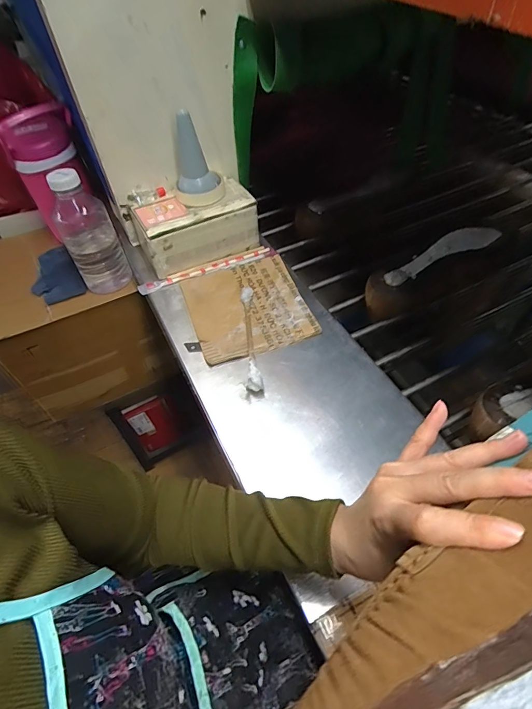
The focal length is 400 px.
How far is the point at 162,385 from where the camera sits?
105.6cm

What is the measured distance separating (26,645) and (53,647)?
15 mm

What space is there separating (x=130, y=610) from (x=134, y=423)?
0.959 m

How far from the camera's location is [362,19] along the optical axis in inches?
24.77

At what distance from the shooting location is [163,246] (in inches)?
25.31

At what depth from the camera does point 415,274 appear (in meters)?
0.652

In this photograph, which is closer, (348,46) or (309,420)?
(309,420)

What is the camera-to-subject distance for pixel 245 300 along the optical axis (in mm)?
620

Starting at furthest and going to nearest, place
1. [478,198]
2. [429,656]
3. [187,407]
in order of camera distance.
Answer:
[187,407] > [478,198] > [429,656]

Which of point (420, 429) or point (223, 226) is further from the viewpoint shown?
point (223, 226)

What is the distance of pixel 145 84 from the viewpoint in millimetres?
597

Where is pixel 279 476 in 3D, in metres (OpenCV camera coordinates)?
(0.016, 0.139, 0.455)

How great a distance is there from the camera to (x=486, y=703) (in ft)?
0.565

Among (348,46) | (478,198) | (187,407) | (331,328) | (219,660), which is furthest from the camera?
(187,407)

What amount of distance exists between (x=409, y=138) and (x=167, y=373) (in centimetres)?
79.0

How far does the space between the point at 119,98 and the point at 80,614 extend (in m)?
0.656

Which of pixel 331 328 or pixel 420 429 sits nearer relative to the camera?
pixel 420 429

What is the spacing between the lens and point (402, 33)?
661 mm

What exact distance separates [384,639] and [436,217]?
84.1 cm

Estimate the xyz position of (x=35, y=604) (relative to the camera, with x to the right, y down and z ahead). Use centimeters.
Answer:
(-11.0, 11.9, 18.9)

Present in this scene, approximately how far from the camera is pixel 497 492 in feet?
0.697

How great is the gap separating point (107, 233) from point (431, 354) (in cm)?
72.2

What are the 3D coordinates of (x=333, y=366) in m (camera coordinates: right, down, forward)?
(0.093, 0.016, 0.552)
